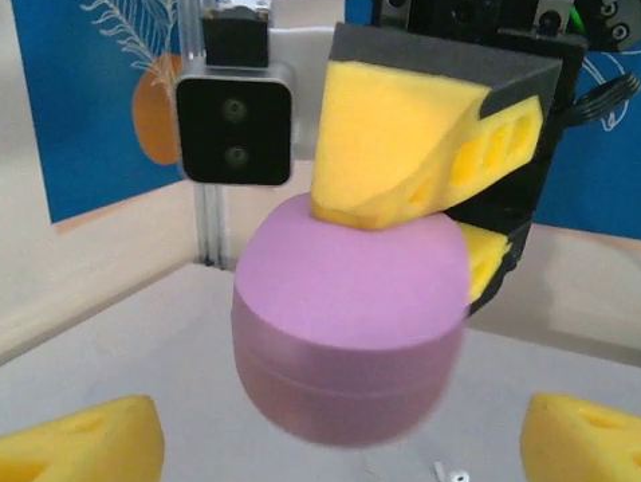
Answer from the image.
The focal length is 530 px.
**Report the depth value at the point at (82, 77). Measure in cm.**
Its depth is about 64.5 cm.

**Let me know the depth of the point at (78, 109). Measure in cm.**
Its depth is about 65.0 cm.

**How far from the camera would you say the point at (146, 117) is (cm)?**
Somewhere near 74.8 cm.

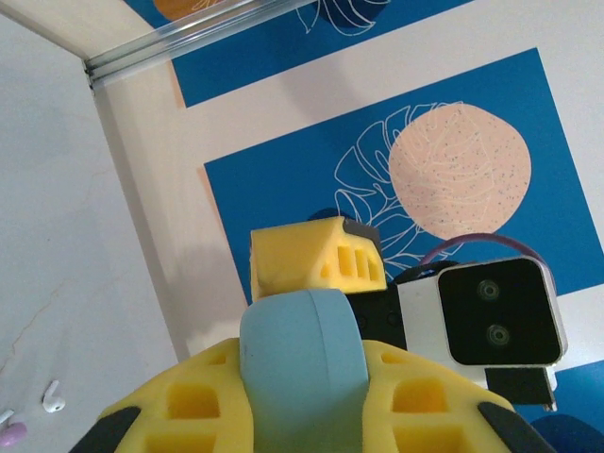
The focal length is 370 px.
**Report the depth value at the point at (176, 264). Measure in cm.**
Its depth is about 71.0 cm.

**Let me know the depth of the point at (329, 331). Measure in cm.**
Its depth is about 7.8 cm.

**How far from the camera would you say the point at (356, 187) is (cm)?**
Somewhere near 66.8 cm.

